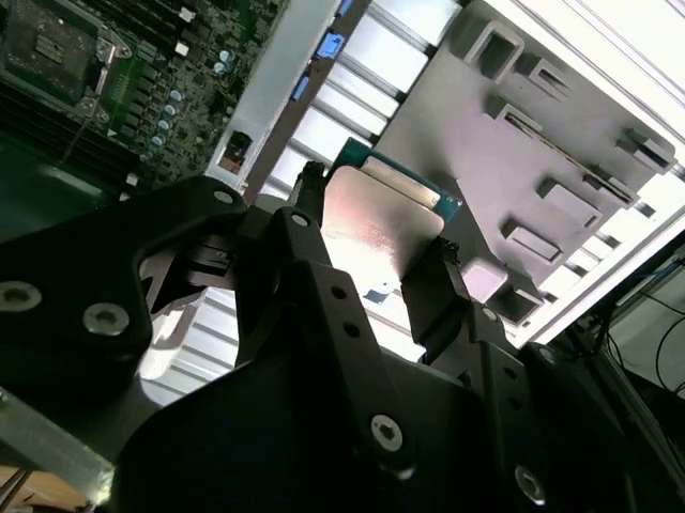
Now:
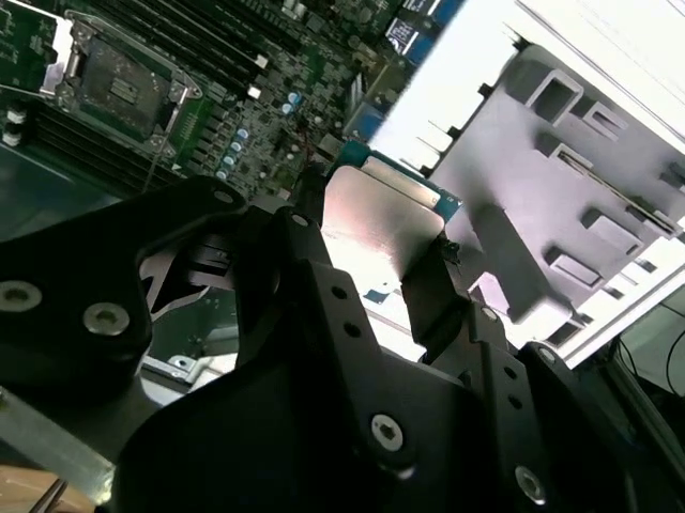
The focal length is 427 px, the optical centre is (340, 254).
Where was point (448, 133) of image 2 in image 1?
[395, 97]
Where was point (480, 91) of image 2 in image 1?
[425, 52]
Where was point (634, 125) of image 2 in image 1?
[586, 87]
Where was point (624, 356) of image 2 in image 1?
[612, 350]
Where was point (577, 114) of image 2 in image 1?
[523, 73]
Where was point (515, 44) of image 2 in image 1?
[458, 1]
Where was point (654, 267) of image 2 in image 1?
[618, 242]
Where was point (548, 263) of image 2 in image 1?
[504, 236]
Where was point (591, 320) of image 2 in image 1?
[555, 298]
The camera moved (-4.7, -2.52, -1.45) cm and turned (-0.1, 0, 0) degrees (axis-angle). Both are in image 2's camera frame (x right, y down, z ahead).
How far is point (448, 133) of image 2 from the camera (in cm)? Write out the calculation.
Same point in image 1: (395, 97)
Lens distortion: small
Without the rotation = (395, 97) rotated by (0.1, 0, 0) degrees = (395, 96)
Shift in x = 395 − 448 = -53 px
Pixels from centre = 395 − 340 = 55 px
Depth = (focal length × move right − pixels from centre × move ahead) ÷ shift = (427 × (-4.7) − 55 × (-1.45)) ÷ (-53) = (-2006.9 − (-79.75)) ÷ (-53) = -1927.15 ÷ (-53) = 36.4 cm
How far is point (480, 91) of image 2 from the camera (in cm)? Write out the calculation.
Same point in image 1: (425, 52)
Lens distortion: small
Without the rotation = (425, 52) rotated by (0.1, 0, 0) degrees = (425, 51)
Shift in x = 425 − 480 = -55 px
Pixels from centre = 425 − 340 = 85 px
Depth = (focal length × move right − pixels from centre × move ahead) ÷ shift = (427 × (-4.7) − 85 × (-1.45)) ÷ (-55) = (-2006.9 − (-123.25)) ÷ (-55) = -1883.65 ÷ (-55) = 34.2 cm
